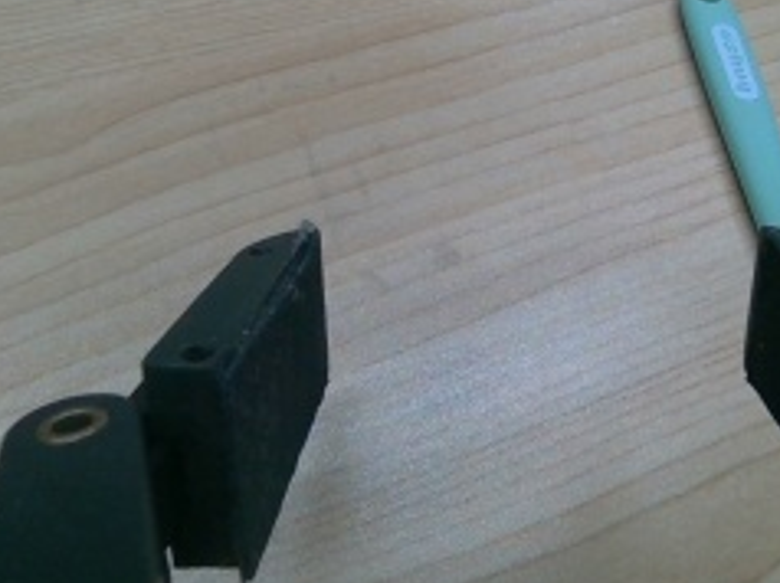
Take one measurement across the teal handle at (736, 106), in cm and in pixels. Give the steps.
Real size ≈ 1.3 cm
Edge pixels: (716, 113), (766, 97)
Size in the image = √((766 - 716)² + (113 - 97)²) = 52 px
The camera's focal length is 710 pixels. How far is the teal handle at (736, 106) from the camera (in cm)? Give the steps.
Depth = focal length · real size / size in the image = 710 · 1.3 / 52 = 17.8 cm
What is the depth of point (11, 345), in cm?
13.7
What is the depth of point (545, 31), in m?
0.186
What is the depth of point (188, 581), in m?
0.109
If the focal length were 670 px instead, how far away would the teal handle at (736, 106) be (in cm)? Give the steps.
Depth = focal length · real size / size in the image = 670 · 1.3 / 52 = 16.8 cm
